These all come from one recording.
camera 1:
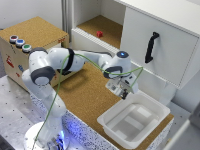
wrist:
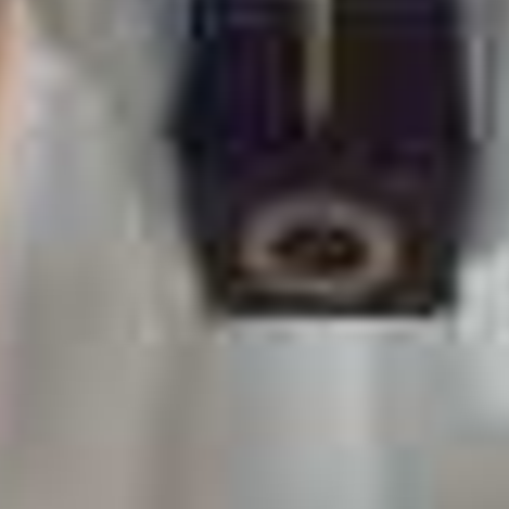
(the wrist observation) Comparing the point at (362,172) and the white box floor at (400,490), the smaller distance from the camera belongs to the point at (362,172).
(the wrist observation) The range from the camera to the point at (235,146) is 17.9cm.
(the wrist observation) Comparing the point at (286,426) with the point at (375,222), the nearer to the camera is the point at (375,222).
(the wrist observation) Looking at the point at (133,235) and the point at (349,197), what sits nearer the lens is the point at (349,197).
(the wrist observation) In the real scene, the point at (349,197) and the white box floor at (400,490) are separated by 13.2cm, point to point.
